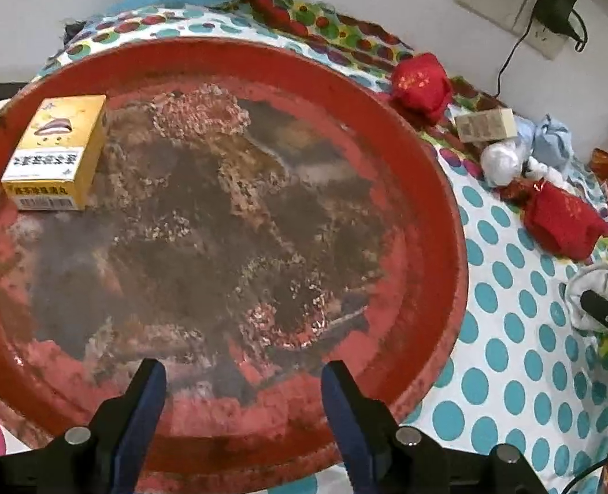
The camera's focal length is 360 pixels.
Operator: i need the depth for the yellow box at (x=55, y=152)
Robot: The yellow box at (x=55, y=152) lies at roughly 168 mm from the camera.
Operator: Would the surface at (x=123, y=409) be farther from the viewpoint than the round red tray at (x=434, y=195)? Reply YES or NO.
Robot: NO
Operator: Say whether the surface at (x=328, y=470) is located less than 300 mm from the camera that shot this. Reply YES or NO.
Robot: YES
Operator: Taking 130 mm as the threshold, is the surface at (x=510, y=365) beyond it from the camera? Reply YES or NO.
Robot: YES
